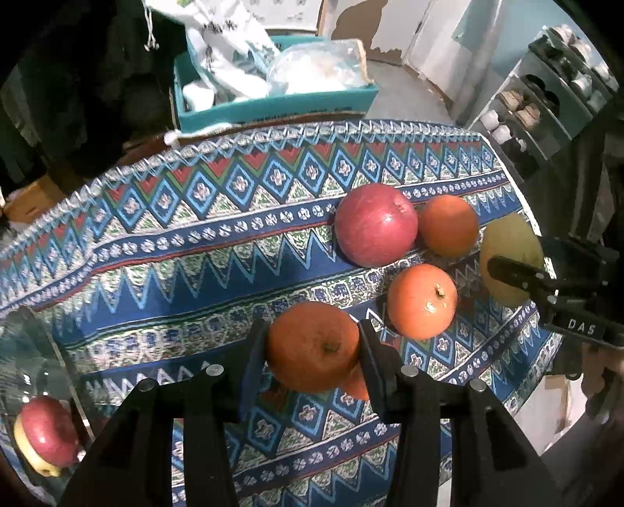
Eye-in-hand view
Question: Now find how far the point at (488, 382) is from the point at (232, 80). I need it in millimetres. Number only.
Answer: 548

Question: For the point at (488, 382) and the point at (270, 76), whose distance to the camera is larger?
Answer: point at (270, 76)

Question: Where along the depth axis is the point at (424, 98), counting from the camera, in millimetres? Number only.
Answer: 1056

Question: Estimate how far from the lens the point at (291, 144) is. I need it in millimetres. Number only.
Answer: 221

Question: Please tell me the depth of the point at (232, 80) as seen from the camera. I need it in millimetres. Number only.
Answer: 294

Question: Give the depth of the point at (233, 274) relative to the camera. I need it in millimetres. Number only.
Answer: 185

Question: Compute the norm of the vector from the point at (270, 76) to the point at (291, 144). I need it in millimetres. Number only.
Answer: 226

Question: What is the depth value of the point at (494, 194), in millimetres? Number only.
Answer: 284

